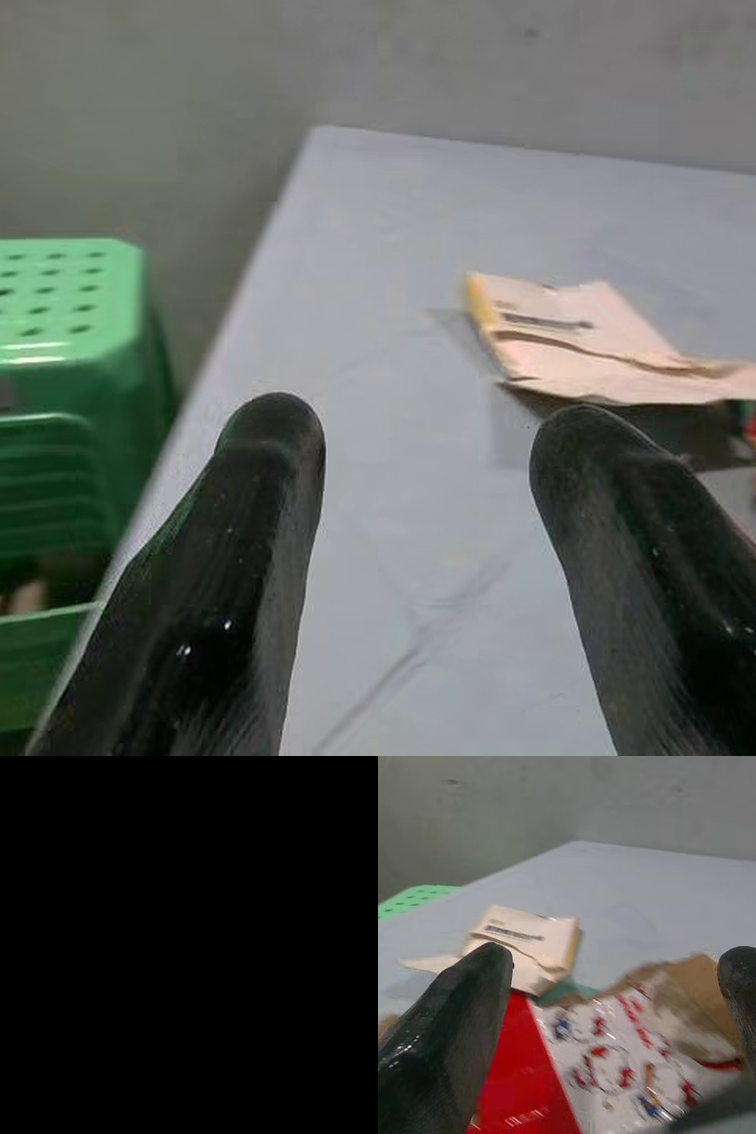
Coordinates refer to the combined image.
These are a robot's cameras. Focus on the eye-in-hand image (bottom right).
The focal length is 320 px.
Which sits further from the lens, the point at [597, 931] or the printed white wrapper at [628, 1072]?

point at [597, 931]

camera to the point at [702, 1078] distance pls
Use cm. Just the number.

16.2

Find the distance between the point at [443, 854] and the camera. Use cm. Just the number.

93.6

